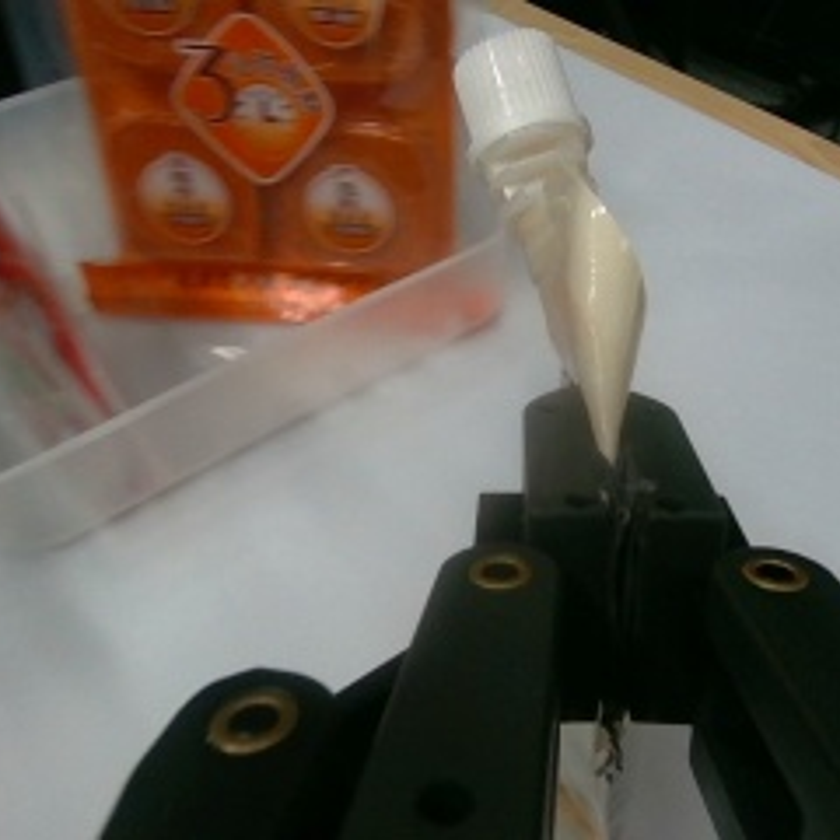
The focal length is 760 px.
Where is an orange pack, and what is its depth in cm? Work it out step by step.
Position in the image: (274, 110)
Opposite edges: (103, 161), (453, 161)
Size in pixels = 453 - 103 = 350 px
Physical size ≈ 14.1 cm
Distance from the camera = focal length × physical size / size in pixels = 760 × 14.1 / 350 = 30.6 cm
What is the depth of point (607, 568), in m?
0.080
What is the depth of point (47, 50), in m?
0.293
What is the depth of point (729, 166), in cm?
39.7
